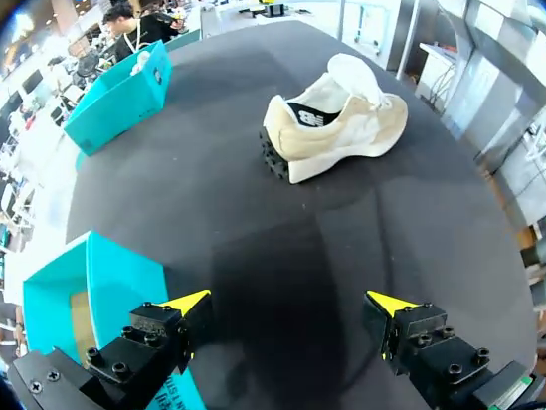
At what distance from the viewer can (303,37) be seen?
24.81 inches

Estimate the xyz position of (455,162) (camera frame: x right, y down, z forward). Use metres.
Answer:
(0.369, -0.093, 0.305)

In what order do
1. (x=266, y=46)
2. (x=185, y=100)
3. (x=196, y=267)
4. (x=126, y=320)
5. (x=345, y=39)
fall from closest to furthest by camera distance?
(x=126, y=320) → (x=196, y=267) → (x=185, y=100) → (x=266, y=46) → (x=345, y=39)

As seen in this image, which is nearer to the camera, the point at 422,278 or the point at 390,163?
the point at 422,278

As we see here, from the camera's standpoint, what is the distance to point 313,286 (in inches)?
9.62

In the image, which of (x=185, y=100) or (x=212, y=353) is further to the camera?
(x=185, y=100)

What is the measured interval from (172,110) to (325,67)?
0.424m

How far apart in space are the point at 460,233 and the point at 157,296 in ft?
1.545

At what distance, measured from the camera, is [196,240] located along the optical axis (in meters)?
0.289

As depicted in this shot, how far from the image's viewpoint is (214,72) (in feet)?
1.740

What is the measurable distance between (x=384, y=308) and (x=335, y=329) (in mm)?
180

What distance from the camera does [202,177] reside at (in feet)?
1.115

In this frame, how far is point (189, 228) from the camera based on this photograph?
299 millimetres

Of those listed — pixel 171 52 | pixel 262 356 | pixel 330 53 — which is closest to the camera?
pixel 262 356

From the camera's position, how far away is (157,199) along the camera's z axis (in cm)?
33.2

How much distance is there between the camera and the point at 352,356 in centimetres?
19.6

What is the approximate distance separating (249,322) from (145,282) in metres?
0.141

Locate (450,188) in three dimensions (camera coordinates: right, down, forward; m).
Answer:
(0.319, -0.035, 0.282)

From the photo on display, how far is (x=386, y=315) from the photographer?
0.222 ft

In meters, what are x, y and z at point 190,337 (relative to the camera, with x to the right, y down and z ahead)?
(-0.037, 0.056, 0.072)

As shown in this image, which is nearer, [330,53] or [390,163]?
[390,163]

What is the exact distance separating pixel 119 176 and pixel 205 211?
0.261m

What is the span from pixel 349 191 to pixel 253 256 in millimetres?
168
